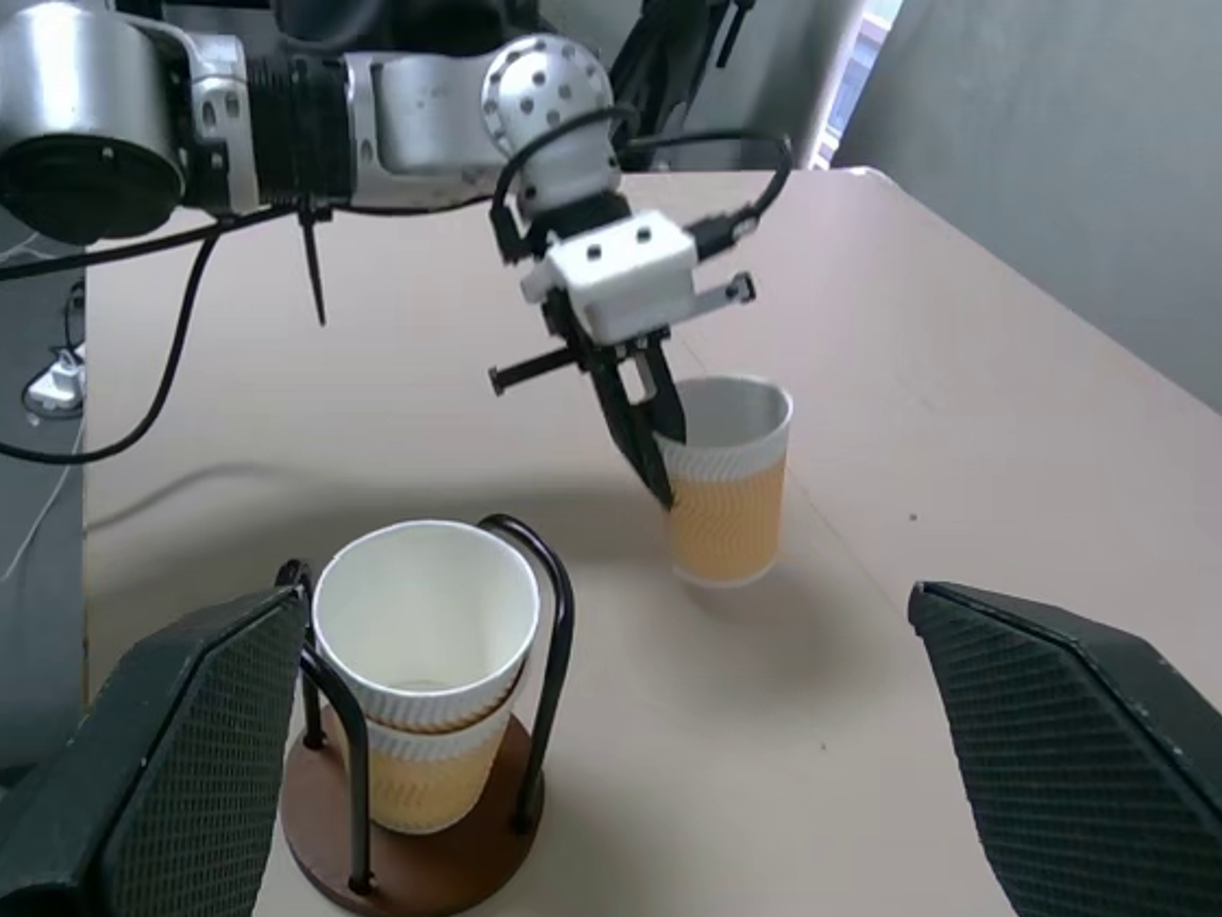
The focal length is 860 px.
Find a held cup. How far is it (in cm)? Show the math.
Position in the image: (726, 478)
Edge pixels: (724, 377), (724, 584)
Apparent span = 584 - 377 = 207 px
True span ≈ 9.9 cm
Depth = focal length * true span / apparent span = 860 * 9.9 / 207 = 41.1 cm
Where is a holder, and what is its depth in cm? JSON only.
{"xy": [428, 876], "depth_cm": 31.8}
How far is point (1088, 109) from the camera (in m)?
0.901
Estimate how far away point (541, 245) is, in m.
0.369
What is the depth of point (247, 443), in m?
0.485
